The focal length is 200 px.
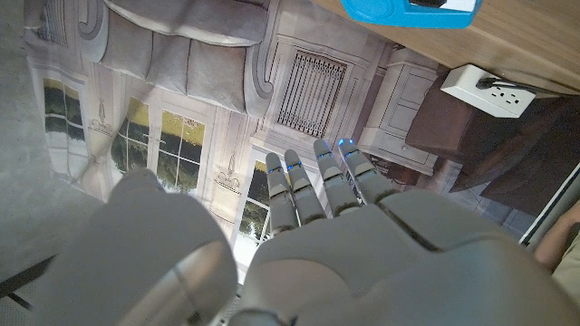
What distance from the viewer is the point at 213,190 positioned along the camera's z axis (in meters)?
0.704

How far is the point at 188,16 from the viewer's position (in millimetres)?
577

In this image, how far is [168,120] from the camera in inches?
26.11

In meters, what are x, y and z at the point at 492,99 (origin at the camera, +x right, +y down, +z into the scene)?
(0.423, -0.134, 0.415)

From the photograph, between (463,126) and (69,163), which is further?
(69,163)

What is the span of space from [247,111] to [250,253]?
43.8 centimetres

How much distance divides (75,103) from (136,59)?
1.036 ft

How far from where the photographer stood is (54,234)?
118.7 centimetres

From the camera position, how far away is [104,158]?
762mm

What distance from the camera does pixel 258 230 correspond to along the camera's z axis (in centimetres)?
67.4

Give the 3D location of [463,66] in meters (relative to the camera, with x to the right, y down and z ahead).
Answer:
(0.376, -0.202, 0.430)

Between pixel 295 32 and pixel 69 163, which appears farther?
pixel 69 163

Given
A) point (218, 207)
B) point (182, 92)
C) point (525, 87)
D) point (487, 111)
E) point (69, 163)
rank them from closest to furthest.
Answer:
1. point (525, 87)
2. point (487, 111)
3. point (182, 92)
4. point (218, 207)
5. point (69, 163)

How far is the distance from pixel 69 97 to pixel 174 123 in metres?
0.478

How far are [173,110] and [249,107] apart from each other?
26.1 centimetres

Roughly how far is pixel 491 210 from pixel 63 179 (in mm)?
1588

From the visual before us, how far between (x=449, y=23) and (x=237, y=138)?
0.527 metres

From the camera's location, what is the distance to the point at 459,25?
0.837ft

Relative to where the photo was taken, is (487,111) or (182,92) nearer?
(487,111)

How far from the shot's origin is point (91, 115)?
2.543 ft

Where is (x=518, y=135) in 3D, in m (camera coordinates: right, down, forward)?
(0.548, -0.075, 0.477)

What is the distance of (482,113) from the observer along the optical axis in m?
0.490

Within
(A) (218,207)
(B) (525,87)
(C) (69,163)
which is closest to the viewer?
(B) (525,87)
